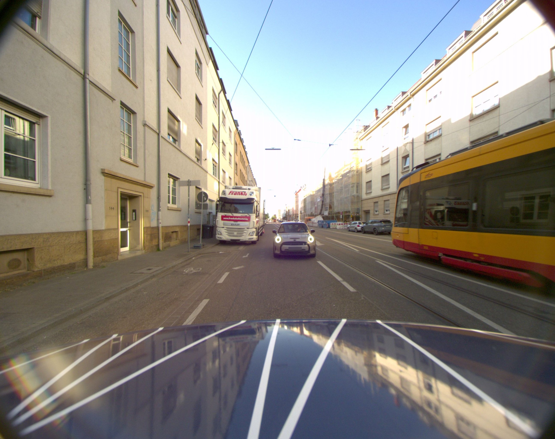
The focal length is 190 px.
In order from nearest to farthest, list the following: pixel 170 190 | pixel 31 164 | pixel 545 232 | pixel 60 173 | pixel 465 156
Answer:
pixel 545 232, pixel 31 164, pixel 60 173, pixel 465 156, pixel 170 190

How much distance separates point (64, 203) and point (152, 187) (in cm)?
393

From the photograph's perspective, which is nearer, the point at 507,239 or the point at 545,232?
the point at 545,232

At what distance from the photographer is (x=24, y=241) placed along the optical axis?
4.20 m

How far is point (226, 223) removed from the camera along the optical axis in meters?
11.4

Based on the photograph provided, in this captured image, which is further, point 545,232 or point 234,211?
point 234,211

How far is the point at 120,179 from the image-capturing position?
263 inches

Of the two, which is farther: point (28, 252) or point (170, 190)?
point (170, 190)

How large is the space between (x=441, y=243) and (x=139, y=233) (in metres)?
10.6

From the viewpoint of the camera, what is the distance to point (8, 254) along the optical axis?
3914 mm

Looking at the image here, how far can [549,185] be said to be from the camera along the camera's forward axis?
5.17 meters

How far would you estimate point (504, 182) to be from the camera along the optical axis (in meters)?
4.16

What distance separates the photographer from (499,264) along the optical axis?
4.21 metres

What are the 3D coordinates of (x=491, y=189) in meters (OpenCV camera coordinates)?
(4.82, -0.74, 4.42)

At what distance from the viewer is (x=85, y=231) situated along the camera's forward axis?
5.44m

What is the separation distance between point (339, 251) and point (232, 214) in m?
6.29

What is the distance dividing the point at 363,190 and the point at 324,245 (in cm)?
2218

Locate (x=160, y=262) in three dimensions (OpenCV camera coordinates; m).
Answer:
(-4.38, 1.52, 7.23)

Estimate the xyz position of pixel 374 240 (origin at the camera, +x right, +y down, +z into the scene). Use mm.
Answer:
(7598, 1480, 15403)

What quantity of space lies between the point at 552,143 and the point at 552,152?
6.5 inches

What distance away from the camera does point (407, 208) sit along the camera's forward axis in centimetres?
760

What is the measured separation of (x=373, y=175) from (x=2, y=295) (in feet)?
103

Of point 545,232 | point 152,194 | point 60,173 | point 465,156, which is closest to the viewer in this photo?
point 545,232
